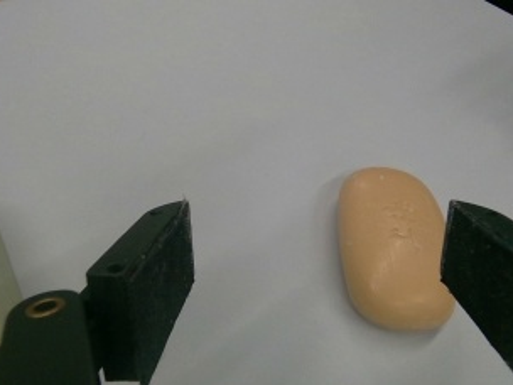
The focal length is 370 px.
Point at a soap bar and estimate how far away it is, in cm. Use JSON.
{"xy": [390, 247], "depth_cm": 16.9}
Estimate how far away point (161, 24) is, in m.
0.303
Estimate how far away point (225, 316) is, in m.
0.166
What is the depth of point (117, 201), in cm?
19.5
